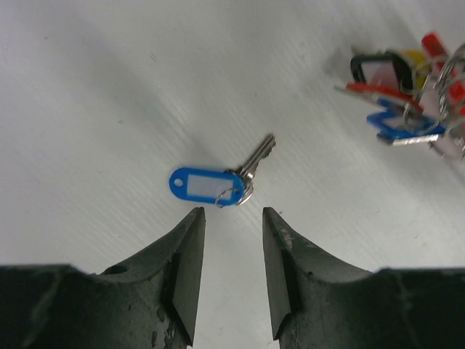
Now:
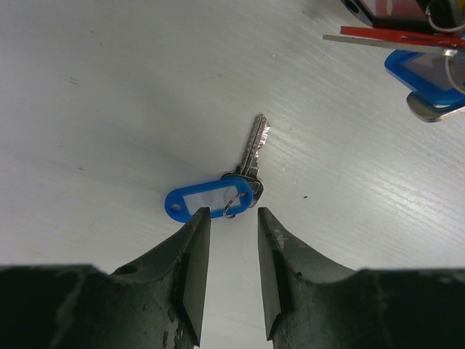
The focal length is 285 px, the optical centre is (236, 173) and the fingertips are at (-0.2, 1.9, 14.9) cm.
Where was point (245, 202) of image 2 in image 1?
[235, 198]
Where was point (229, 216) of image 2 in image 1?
[220, 206]
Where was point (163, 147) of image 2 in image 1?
[191, 129]
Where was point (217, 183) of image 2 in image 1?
[219, 174]
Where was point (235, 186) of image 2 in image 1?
[232, 181]
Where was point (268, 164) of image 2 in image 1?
[263, 174]
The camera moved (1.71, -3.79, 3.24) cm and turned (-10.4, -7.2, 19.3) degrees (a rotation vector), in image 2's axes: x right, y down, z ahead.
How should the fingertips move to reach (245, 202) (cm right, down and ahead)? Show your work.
In image 1: (235, 198)
Lens distortion: small
Corrected for the turn = (235, 198) rotated by (10.4, 7.2, -19.3) degrees = (270, 140)
Parallax in y = 140 - 202 = -62 px
Pixels from centre = 140 - 173 = -33 px
Depth = (focal length * move down - pixels from centre * move ahead) / parallax = (285 * (-3.79) - (-33) * 3.24) / (-62) = (-1080.15 - (-106.92)) / (-62) = -973.23 / (-62) = 15.7 cm
Right of the camera = (x - centre x) * depth / focal length = (245 - 236) * 15.7 / 285 = 0.5 cm
Down from the camera = (y - centre y) * depth / focal length = (202 - 173) * 15.7 / 285 = 1.6 cm
From the fingertips = (right, down, depth) - fingertips = (0.5, 1.6, 15.7) - (-0.2, 1.9, 14.9) = (0.7, -0.3, 0.8) cm
Between the fingers? maybe
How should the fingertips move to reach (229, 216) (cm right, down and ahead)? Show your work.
In image 1: (220, 206)
Lens distortion: small
Corrected for the turn = (220, 206) rotated by (10.4, 7.2, -19.3) degrees = (258, 152)
Parallax in y = 152 - 216 = -64 px
Pixels from centre = 152 - 173 = -21 px
Depth = (focal length * move down - pixels from centre * move ahead) / parallax = (285 * (-3.79) - (-21) * 3.24) / (-64) = (-1080.15 - (-68.04)) / (-64) = -1012.11 / (-64) = 15.8 cm
Right of the camera = (x - centre x) * depth / focal length = (229 - 236) * 15.8 / 285 = -0.4 cm
Down from the camera = (y - centre y) * depth / focal length = (216 - 173) * 15.8 / 285 = 2.4 cm
From the fingertips = (right, down, depth) - fingertips = (-0.4, 2.4, 15.8) - (-0.2, 1.9, 14.9) = (-0.2, 0.5, 0.9) cm
Between the fingers? yes
